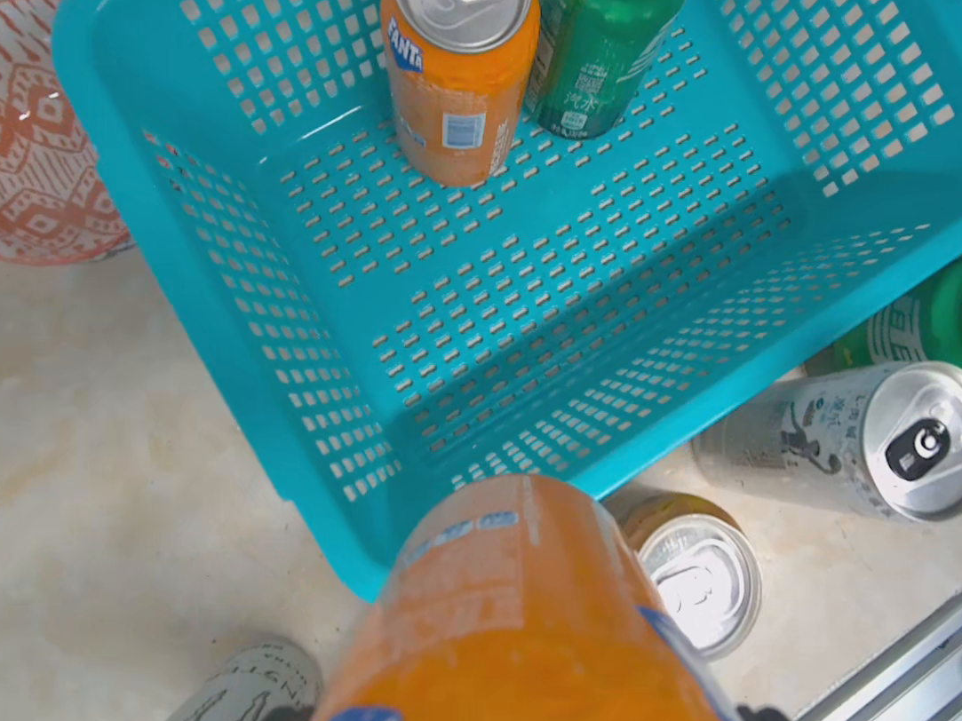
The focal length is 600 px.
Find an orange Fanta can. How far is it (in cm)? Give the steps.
Position in the image: (459, 4)
Edges: (385, 53), (537, 40)
Span in the image = √((537 - 385)² + (53 - 40)²) = 153 px
True span ≈ 6.2 cm
Depth = focal length × true span / span in the image = 600 × 6.2 / 153 = 24.3 cm
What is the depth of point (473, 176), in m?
0.321
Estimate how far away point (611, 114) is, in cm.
32.1
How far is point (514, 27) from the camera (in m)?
0.230
